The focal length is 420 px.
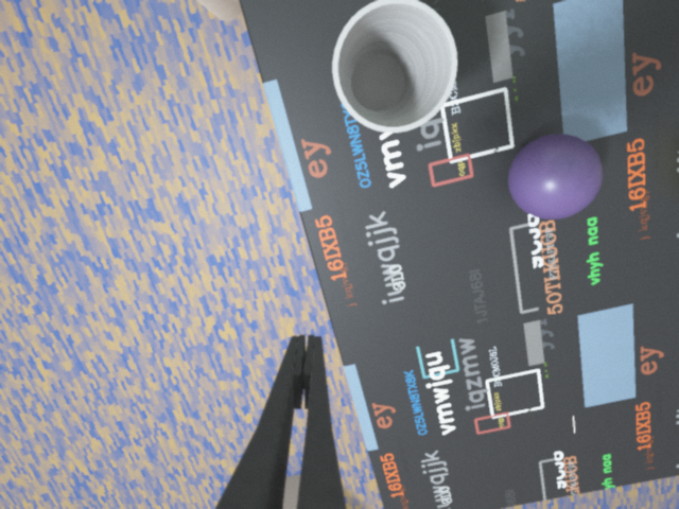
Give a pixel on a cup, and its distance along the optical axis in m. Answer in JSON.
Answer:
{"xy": [395, 65], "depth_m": 0.334}

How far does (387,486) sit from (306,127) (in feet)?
1.31

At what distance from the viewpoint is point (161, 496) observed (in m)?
1.68

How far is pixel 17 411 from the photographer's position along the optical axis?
154.7cm

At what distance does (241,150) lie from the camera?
1.25 m

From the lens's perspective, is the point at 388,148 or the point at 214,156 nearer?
the point at 388,148

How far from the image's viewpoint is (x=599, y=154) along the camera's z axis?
14.16 inches

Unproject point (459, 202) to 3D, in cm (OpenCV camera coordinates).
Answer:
(10.7, -4.7, 37.2)

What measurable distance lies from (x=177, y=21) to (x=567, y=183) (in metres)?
1.20

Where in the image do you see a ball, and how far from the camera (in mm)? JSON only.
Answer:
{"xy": [555, 176], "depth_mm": 303}

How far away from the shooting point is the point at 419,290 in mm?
399

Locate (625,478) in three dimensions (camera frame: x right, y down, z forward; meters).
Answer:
(0.323, 0.253, 0.472)

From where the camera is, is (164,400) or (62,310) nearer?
(62,310)

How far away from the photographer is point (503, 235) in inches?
15.05

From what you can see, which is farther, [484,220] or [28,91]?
[28,91]

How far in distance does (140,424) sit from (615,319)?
1643 millimetres

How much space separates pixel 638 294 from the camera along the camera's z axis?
15.78 inches

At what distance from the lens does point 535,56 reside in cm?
33.6

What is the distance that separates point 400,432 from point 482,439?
0.09 metres
